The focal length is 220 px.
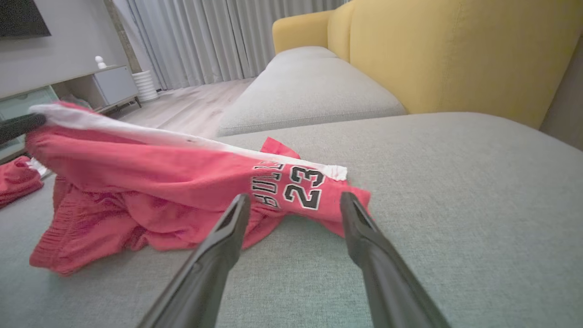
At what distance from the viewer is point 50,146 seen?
178 millimetres

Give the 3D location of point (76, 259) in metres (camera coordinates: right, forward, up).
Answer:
(-0.187, 0.187, -0.067)

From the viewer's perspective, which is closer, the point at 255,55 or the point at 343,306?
the point at 343,306

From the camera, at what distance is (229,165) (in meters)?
0.190

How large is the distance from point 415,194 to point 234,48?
144.44 inches

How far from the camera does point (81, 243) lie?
0.613 ft

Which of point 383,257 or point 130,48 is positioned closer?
point 383,257

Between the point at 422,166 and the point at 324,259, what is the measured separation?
0.568 ft

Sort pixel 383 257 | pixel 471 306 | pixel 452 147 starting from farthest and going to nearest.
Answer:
pixel 452 147 → pixel 471 306 → pixel 383 257

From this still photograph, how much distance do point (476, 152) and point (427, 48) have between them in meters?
0.384

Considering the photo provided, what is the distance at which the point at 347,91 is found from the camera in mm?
677

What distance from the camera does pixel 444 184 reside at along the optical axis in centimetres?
23.6

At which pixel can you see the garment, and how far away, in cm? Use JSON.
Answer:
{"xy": [182, 182], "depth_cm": 18.2}

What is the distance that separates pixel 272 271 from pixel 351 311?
2.56 inches

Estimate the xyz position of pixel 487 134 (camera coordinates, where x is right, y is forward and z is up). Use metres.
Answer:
(0.290, 0.325, 0.071)

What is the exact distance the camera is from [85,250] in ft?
0.620

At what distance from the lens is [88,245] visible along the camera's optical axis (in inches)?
7.40

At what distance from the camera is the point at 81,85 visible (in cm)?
211.1
